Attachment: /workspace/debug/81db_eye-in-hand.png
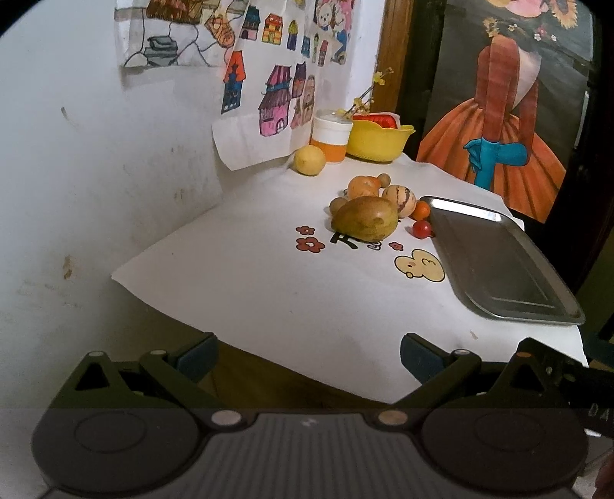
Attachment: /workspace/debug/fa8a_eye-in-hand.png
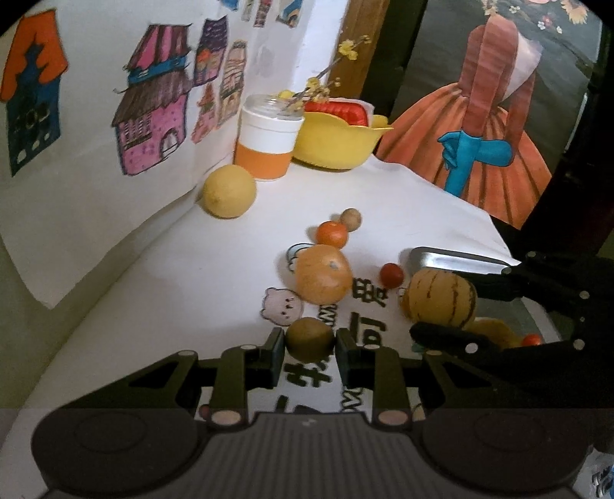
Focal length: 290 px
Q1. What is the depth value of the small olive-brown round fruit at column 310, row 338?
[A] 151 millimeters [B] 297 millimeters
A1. A

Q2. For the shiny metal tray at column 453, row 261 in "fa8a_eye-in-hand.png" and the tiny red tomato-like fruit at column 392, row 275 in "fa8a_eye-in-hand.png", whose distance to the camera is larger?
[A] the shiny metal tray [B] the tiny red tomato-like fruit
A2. A

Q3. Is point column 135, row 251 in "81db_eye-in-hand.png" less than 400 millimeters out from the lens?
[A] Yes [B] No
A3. A

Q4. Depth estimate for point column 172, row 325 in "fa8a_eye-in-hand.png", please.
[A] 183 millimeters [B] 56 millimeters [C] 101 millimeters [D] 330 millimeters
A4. A

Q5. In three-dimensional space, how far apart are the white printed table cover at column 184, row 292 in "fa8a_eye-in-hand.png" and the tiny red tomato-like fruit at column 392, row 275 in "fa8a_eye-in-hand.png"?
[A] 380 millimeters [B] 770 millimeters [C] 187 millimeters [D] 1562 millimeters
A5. C

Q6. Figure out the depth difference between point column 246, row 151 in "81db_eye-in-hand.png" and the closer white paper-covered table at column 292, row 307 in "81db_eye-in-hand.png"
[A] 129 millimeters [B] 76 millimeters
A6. A

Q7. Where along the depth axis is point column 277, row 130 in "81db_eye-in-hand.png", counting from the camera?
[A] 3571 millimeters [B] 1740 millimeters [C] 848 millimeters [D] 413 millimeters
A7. D

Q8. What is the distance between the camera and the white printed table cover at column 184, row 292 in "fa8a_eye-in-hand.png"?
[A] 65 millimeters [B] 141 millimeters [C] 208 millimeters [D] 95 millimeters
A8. C

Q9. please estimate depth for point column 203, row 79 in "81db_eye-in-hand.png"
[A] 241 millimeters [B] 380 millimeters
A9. A

